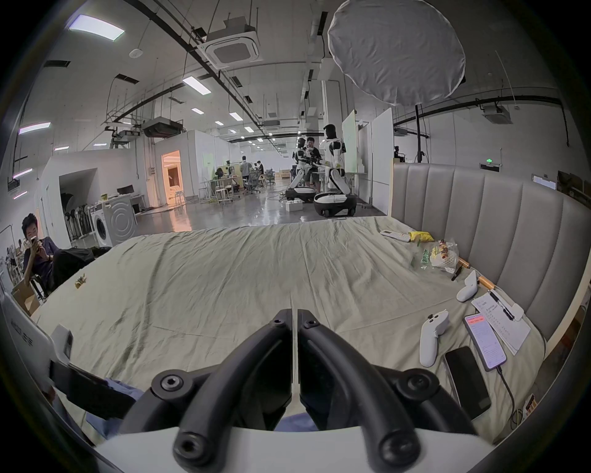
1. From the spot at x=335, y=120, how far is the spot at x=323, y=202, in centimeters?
Straight-line distance, the spot at x=335, y=120 to the spot at x=323, y=202: 407.3 centimeters.
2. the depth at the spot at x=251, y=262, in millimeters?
Looking through the camera, the spot at x=251, y=262 is about 611 millimeters away.
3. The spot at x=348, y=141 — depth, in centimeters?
Looking through the camera, the spot at x=348, y=141 is about 365.8 centimeters away.
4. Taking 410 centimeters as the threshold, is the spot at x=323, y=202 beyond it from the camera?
No.
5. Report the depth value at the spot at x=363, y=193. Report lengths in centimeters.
The spot at x=363, y=193 is at a depth of 379.3 centimeters.
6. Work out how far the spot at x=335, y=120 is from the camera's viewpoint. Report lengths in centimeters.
The depth of the spot at x=335, y=120 is 497.5 centimeters.
